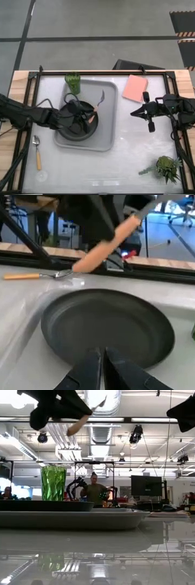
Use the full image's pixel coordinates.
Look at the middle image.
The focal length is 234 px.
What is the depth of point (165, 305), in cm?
55.1
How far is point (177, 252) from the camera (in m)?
3.31
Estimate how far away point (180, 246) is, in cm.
353.0
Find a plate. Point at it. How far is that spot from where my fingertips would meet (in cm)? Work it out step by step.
Where the fingertips would meet: at (106, 359), depth ≈ 10.9 cm
Plate: at (105, 328), depth ≈ 48.2 cm
Forward = object depth − fingertip depth = 48.2 − 10.9 = 37.3 cm
Right of the fingertips ≈ 3.6 cm
Down from the fingertips ≈ 0.0 cm
Total distance = √(forward² + right² + down²) = √(37.3² + 3.6² + 0.0²) = 37.5 cm
